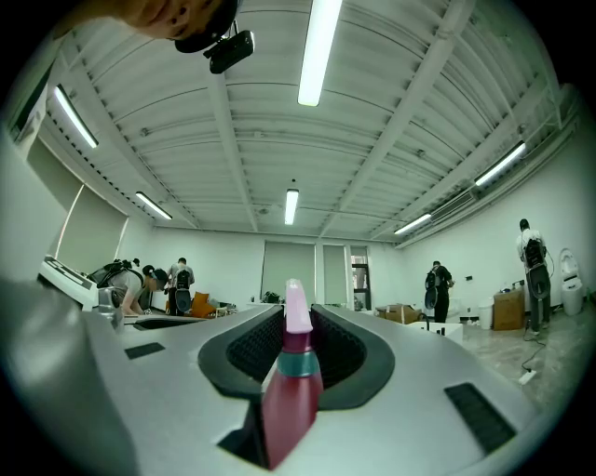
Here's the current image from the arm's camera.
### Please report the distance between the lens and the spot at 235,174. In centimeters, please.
The depth is 189.1cm.

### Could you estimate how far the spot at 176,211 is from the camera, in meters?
2.837m from the camera.

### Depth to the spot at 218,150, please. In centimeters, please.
Roughly 167.2cm.

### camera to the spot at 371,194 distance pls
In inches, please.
Somewhere near 101.6in.

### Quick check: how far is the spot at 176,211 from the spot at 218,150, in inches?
About 90.2in.

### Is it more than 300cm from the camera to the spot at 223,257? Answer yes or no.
Yes

